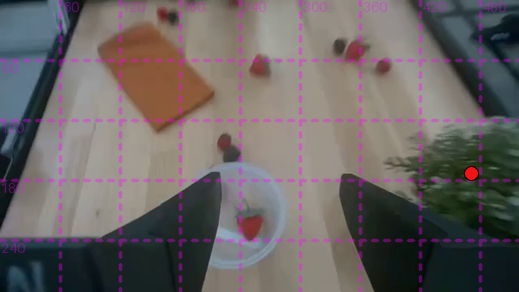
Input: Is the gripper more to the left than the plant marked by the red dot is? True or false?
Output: true
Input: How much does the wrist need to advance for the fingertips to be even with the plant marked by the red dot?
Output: 7 centimeters or so.
